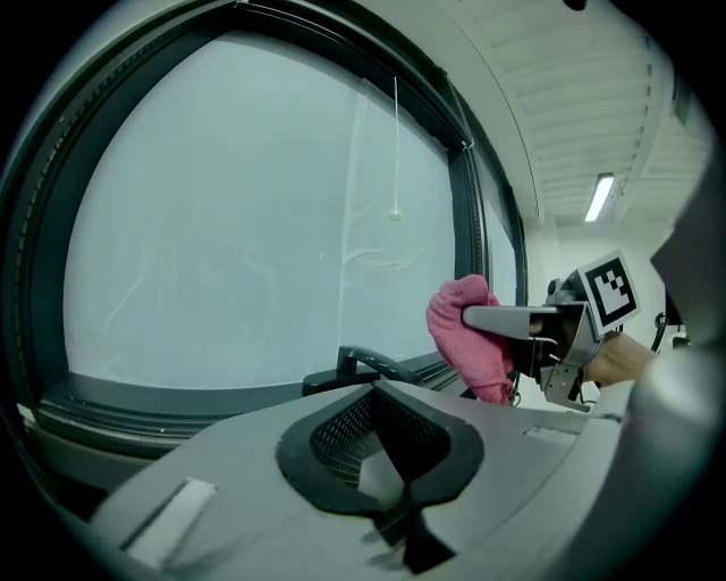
How much greater is the camera distance to the small bead located at <394, 212> than to point <226, 285>?
A) 6.7 cm
B) 10.5 cm
C) 16.4 cm
C)
How far is point <369, 381> from me, looking through this camera?
A) 3.9 cm
B) 12.4 cm
C) 22.2 cm
D) 7.0 cm
C)
Relative to point <464, 149>, how far back does point <499, 190> sit?
A) 53.3 cm
B) 82.1 cm
C) 126.4 cm
D) 34.6 cm
B)
Out of point <331, 397> and point <276, 158>, which is closer in?
A) point <331, 397>
B) point <276, 158>
A)
If I drew a straight line from the small bead located at <394, 212> to point <369, 381>, how long would it be?
A) 31.3 cm
B) 11.0 cm
C) 18.6 cm
D) 52.8 cm
A)
Could you estimate how far point <208, 258> is from the camera?
A) 15.4 cm
B) 54.8 cm
C) 29.0 cm
A)
distance point <276, 158> and point <226, 285>
A) 18.9 cm
B) 10.2 cm
A)
